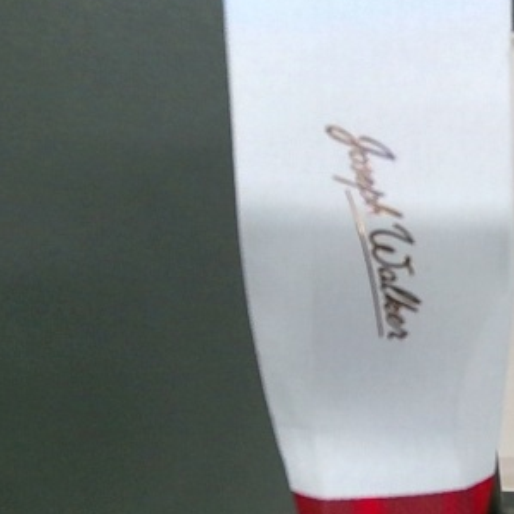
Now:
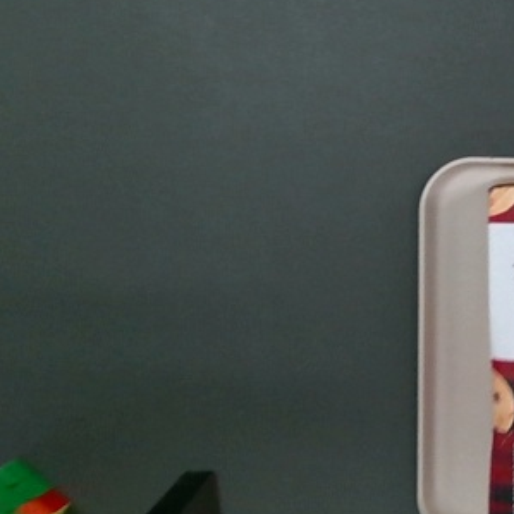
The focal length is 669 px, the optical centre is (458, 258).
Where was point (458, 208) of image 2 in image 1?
hidden
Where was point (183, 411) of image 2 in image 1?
[99, 339]
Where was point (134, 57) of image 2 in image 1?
out of view
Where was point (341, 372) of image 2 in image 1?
hidden
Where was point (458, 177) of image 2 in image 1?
hidden
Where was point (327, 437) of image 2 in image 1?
hidden
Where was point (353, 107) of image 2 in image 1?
out of view
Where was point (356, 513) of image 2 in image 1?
hidden
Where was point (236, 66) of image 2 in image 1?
out of view
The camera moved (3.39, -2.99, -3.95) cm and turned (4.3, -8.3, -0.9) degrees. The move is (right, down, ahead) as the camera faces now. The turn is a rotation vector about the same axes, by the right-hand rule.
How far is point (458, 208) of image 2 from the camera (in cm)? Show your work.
Same point in image 1: hidden, so can't triangulate
Estimated depth ≈ 41.6 cm
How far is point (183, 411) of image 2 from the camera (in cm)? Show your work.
Same point in image 1: (99, 339)
Lens distortion: small
Corrected for the turn = (99, 339) rotated by (-4.3, 8.3, 0.9) degrees = (211, 379)
Shift in y = 379 - 411 = -32 px
Pixels from centre = 379 - 258 = 121 px
Depth = (focal length · move down - pixels from centre · move ahead) / shift = (669 · (-2.99) - 121 · (-3.95)) / (-32) = (-2000.31 - (-477.95)) / (-32) = -1522.36 / (-32) = 47.6 cm
